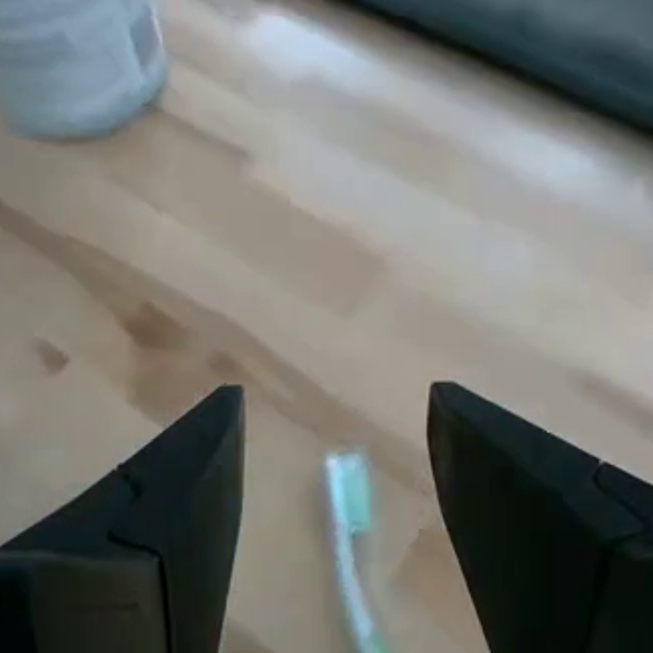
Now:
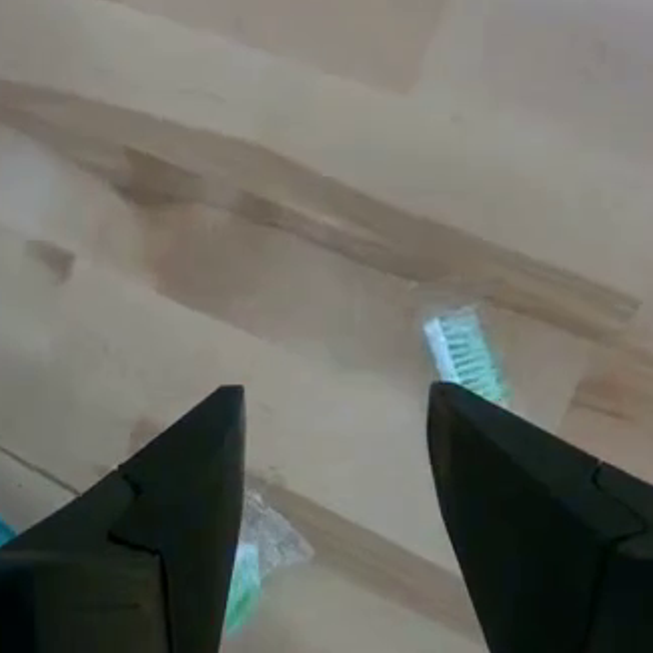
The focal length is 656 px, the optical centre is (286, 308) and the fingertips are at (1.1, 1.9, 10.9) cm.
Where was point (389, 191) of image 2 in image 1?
[317, 373]
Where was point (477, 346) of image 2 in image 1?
[360, 483]
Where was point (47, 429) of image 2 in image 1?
out of view
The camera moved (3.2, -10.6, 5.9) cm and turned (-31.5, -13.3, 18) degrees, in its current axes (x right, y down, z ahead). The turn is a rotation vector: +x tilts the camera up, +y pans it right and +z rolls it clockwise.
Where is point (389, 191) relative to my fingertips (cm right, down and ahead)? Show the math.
In image 1: (317, 373)
Lens distortion: small
With the camera's turn undone = (317, 373) rotated by (31.5, 13.3, -18) degrees = (446, -54)
Shift in y = -54 - 191 = -245 px
Pixels from centre = -54 - 308 = -362 px
Depth = (focal length × move down - pixels from centre × move ahead) / shift = (656 × (-10.6) - (-362) × 5.9) / (-245) = (-6953.6 - (-2135.8)) / (-245) = -4817.8 / (-245) = 19.7 cm
Right of the camera = (x - centre x) × depth / focal length = (389 - 286) × 19.7 / 656 = 3.1 cm
Down from the camera = (y - centre y) × depth / focal length = (191 - 308) × 19.7 / 656 = -3.5 cm
From the fingertips = (right, down, depth) - fingertips = (3.1, -3.5, 19.7) - (1.1, 1.9, 10.9) = (2.0, -5.4, 8.8) cm
Would the fingertips close on that exact spot? no
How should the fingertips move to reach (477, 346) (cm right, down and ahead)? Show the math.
In image 1: (360, 483)
Lens distortion: small
With the camera's turn undone = (360, 483) rotated by (31.5, 13.3, -18) degrees = (521, 55)
Shift in y = 55 - 346 = -291 px
Pixels from centre = 55 - 308 = -253 px
Depth = (focal length × move down - pixels from centre × move ahead) / shift = (656 × (-10.6) - (-253) × 5.9) / (-291) = (-6953.6 - (-1492.7)) / (-291) = -5460.9 / (-291) = 18.8 cm
Right of the camera = (x - centre x) × depth / focal length = (477 - 286) × 18.8 / 656 = 5.5 cm
Down from the camera = (y - centre y) × depth / focal length = (346 - 308) × 18.8 / 656 = 1.1 cm
From the fingertips = (right, down, depth) - fingertips = (5.5, 1.1, 18.8) - (1.1, 1.9, 10.9) = (4.4, -0.8, 7.9) cm
Would the fingertips close on that exact spot? no
